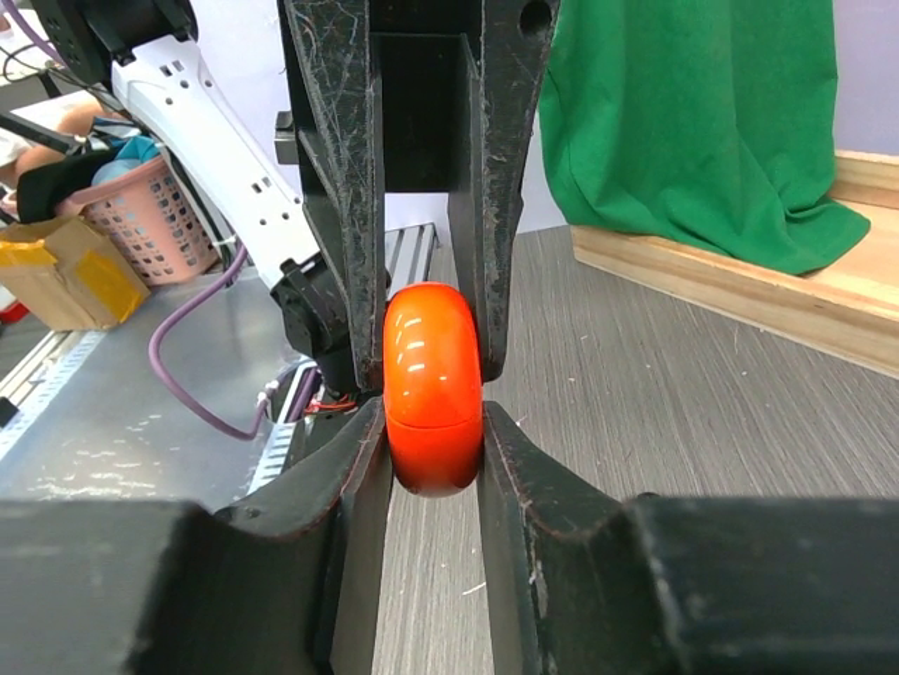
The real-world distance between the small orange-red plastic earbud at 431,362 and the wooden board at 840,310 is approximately 41.8 centimetres.
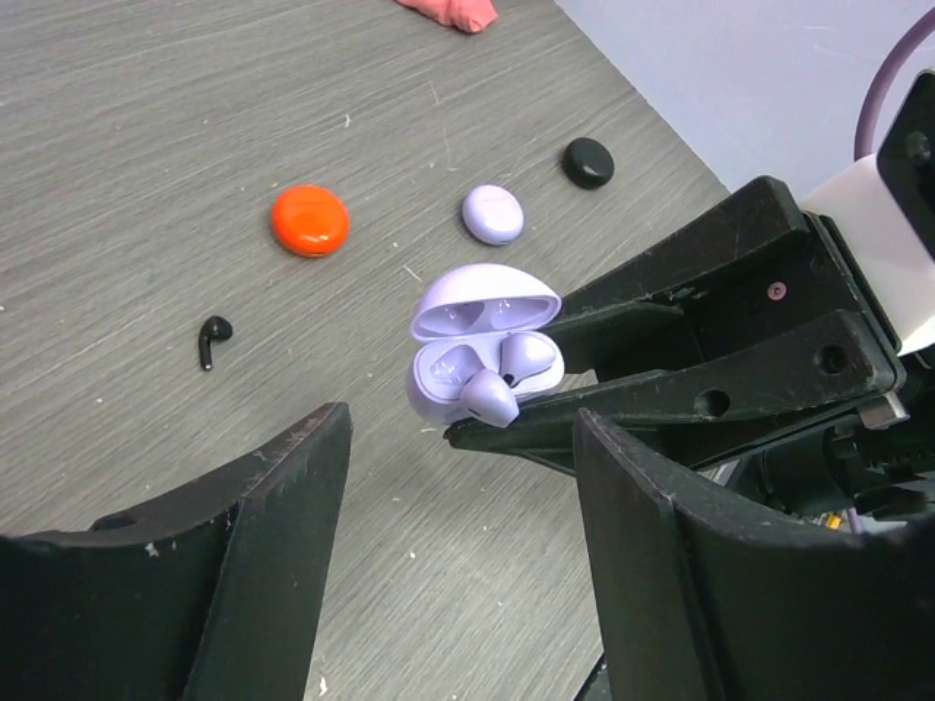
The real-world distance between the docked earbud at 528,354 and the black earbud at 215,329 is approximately 22.7 centimetres.
